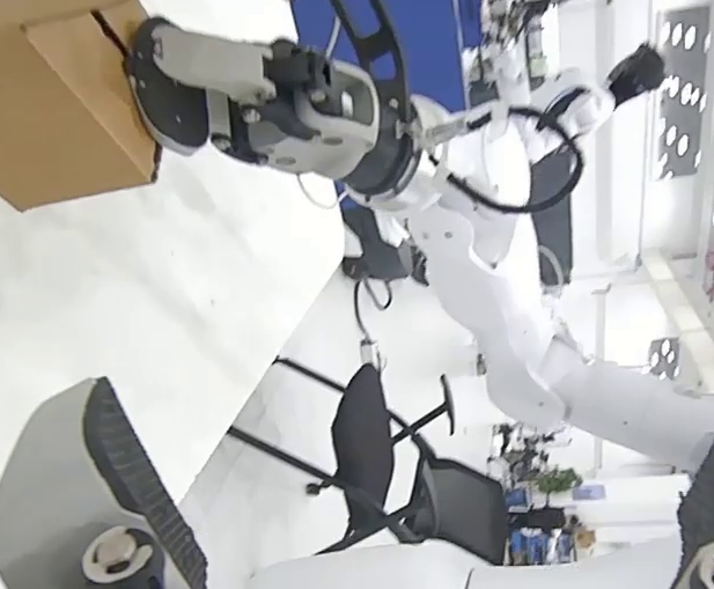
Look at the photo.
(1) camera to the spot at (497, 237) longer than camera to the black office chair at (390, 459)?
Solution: no
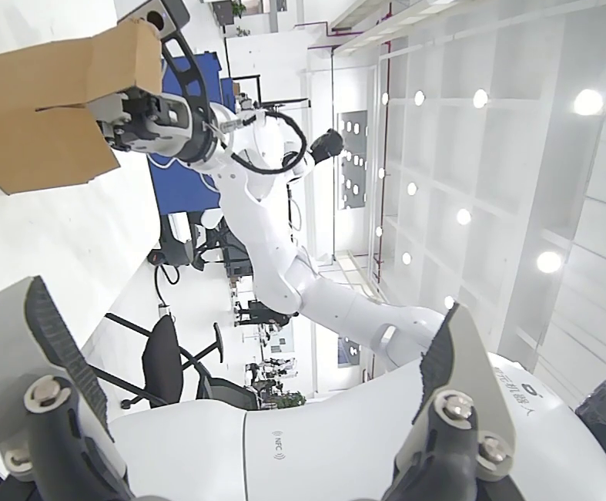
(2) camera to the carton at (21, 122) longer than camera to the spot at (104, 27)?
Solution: no
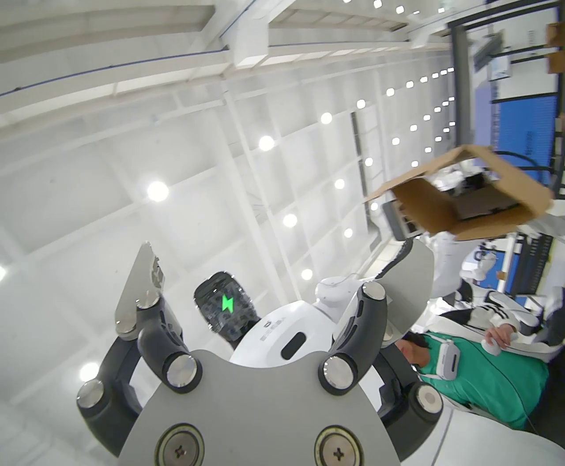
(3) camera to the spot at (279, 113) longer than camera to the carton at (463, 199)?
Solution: yes
